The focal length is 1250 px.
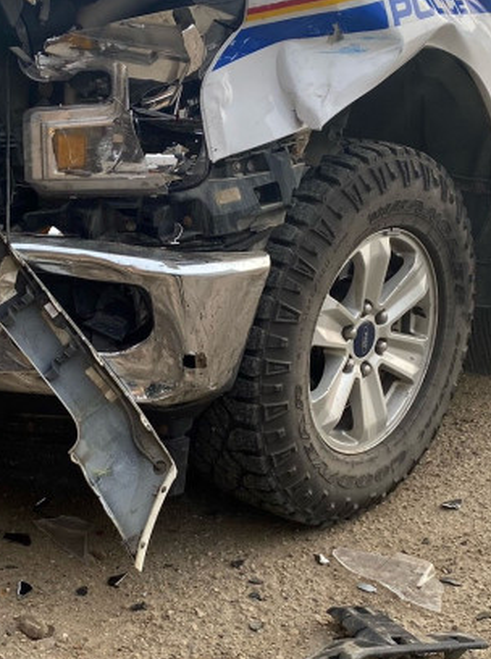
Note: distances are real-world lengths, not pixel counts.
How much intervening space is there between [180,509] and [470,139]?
128cm

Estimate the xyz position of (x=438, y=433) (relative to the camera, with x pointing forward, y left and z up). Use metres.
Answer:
(3.80, -0.57, -0.31)

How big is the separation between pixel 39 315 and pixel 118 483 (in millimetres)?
362

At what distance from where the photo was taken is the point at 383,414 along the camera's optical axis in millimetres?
3215

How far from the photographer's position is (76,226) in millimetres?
2574

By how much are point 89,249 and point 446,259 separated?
116 centimetres

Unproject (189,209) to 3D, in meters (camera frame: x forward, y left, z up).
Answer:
(2.52, 0.11, 0.24)

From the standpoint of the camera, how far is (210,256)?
253 centimetres

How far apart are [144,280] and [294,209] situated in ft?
1.65

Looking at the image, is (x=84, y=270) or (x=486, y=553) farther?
(x=486, y=553)

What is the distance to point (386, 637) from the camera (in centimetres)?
260

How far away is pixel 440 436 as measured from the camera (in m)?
3.82

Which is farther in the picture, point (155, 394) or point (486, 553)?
point (486, 553)

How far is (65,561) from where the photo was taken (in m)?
2.90

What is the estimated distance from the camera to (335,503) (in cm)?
306

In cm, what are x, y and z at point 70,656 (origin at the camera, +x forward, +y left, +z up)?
(252, 36, -67)

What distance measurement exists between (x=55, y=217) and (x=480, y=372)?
5.29ft

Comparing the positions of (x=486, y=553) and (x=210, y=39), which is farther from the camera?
(x=486, y=553)

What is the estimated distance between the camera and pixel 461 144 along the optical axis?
348 centimetres

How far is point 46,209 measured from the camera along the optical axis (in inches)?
102

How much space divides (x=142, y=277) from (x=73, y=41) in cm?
51
